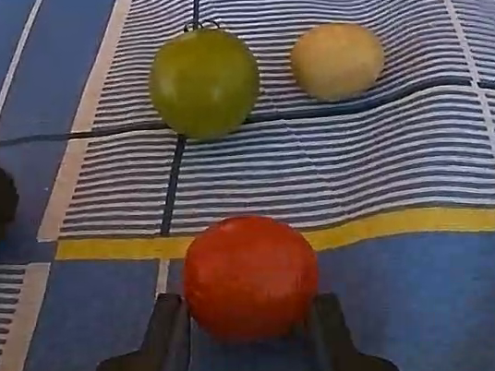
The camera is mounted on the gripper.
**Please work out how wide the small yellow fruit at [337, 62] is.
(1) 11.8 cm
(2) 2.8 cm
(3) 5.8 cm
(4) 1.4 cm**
2

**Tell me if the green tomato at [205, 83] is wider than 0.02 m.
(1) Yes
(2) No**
1

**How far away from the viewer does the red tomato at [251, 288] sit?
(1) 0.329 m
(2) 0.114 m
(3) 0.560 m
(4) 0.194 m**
2

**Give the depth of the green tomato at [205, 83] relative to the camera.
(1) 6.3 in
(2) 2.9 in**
1

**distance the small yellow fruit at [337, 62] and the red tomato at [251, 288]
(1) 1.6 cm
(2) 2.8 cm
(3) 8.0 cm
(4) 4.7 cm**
3

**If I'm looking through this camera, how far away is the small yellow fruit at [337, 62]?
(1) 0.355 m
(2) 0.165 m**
2

